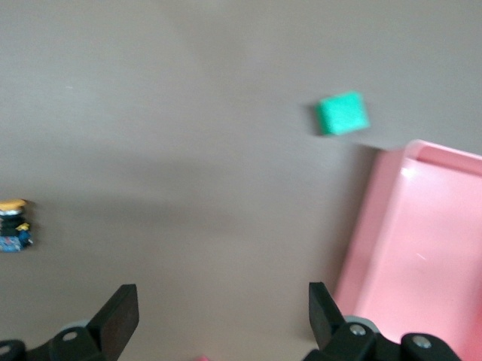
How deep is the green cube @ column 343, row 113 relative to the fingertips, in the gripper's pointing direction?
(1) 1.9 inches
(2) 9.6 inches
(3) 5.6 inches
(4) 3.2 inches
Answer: 2
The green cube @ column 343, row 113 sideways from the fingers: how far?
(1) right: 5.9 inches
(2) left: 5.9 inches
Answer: 1
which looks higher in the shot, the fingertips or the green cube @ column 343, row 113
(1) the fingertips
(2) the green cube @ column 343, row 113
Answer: 2
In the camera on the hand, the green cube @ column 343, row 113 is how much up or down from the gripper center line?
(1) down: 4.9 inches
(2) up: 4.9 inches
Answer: 2
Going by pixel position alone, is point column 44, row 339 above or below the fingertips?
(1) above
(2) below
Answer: 2
